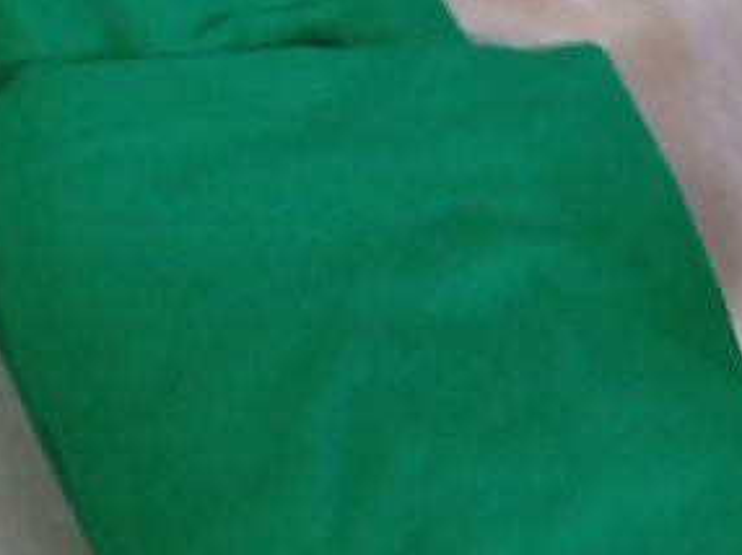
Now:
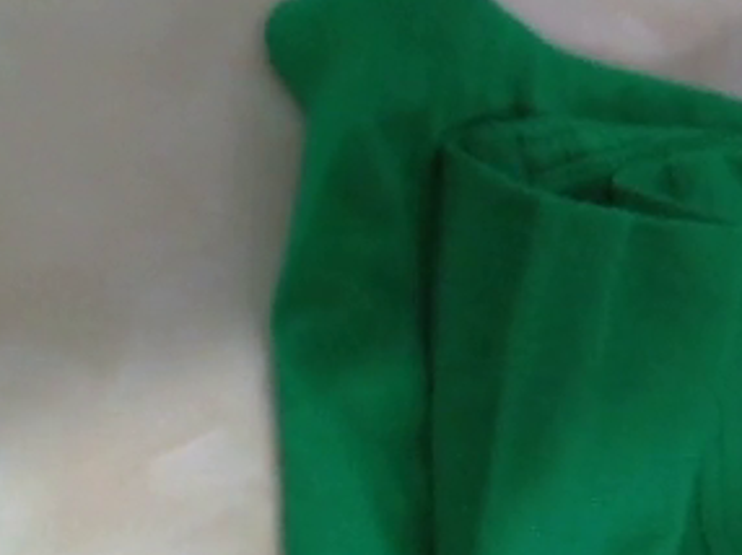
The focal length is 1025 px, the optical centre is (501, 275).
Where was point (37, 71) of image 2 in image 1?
out of view
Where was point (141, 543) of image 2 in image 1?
out of view
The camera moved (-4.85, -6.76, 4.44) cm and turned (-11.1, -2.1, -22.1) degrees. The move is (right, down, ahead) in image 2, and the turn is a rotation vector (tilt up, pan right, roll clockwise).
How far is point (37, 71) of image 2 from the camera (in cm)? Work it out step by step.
Match in image 1: out of view, so can't triangulate
Depth by eye ≈ 14.4 cm
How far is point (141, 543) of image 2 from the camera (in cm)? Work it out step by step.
Match in image 1: out of view, so can't triangulate
Depth by eye ≈ 14.3 cm
